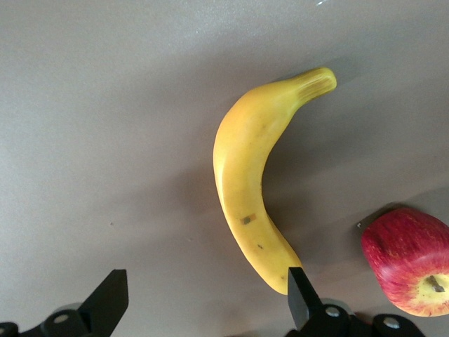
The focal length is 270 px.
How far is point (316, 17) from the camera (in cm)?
16.8
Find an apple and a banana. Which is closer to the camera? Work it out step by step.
Apple: at (405, 241), depth ≈ 18.8 cm
Banana: at (255, 123), depth ≈ 16.2 cm
Comparison: 16.2 < 18.8
Closer: banana
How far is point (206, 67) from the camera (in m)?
0.184
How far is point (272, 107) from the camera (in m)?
0.161
